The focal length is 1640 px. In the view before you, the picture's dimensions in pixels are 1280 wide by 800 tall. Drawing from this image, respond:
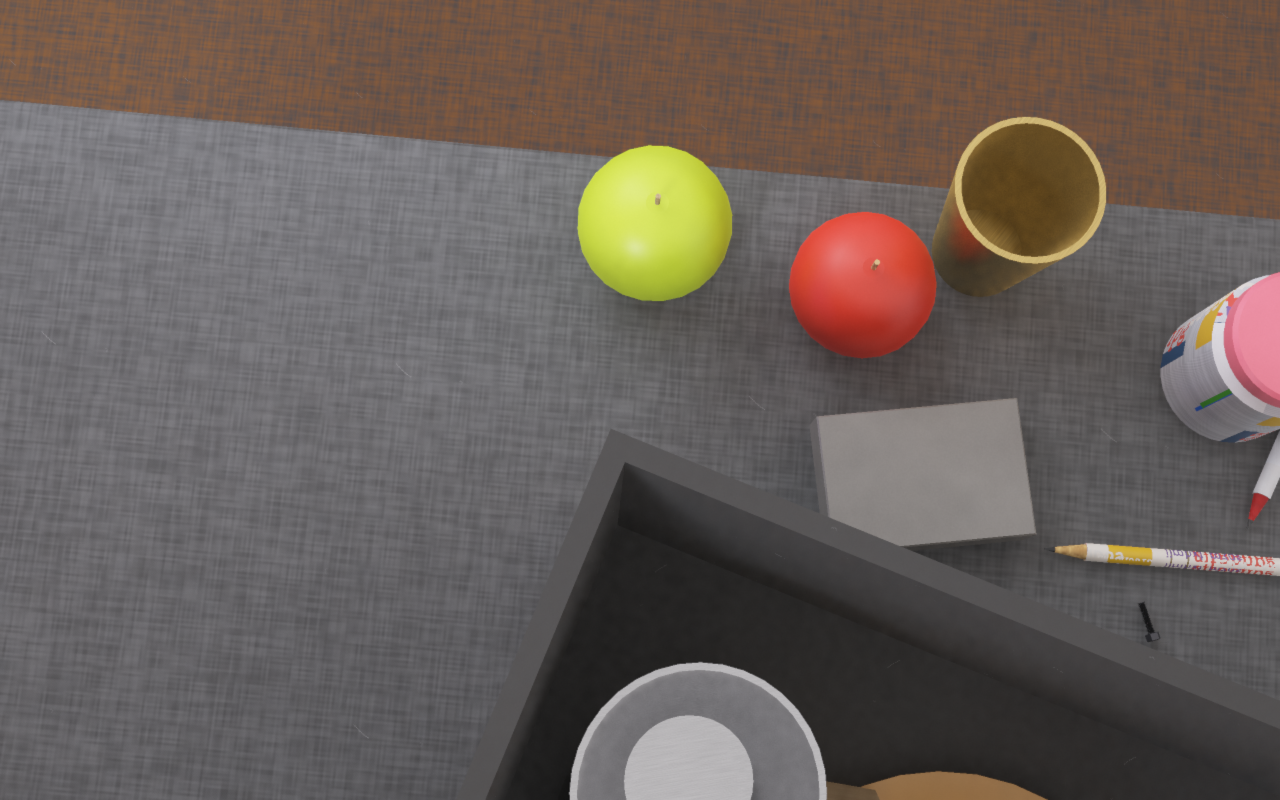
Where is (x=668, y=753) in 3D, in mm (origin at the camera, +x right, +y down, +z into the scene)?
(13, 155, 721)

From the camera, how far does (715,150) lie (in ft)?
5.981

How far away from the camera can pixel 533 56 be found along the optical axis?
183.7 cm

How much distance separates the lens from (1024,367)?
2.756ft

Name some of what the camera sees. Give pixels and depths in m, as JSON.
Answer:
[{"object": "bolt", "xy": [1149, 626], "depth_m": 0.813}]

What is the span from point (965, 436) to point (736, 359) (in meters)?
0.121

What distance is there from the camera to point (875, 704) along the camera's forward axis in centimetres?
80.4

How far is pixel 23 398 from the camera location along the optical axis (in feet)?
2.702

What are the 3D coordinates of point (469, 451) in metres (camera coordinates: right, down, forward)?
(-0.086, 0.026, 0.825)

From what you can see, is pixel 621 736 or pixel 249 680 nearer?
pixel 621 736

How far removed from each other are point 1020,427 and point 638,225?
213 millimetres

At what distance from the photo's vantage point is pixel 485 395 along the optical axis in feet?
2.723

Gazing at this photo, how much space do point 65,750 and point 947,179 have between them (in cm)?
127.2

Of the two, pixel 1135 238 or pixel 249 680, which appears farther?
pixel 1135 238

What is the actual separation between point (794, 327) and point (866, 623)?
155 millimetres

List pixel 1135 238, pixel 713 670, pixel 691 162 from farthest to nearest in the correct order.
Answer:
pixel 1135 238 → pixel 691 162 → pixel 713 670

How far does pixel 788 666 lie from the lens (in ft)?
2.646

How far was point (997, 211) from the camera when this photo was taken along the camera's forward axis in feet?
2.782
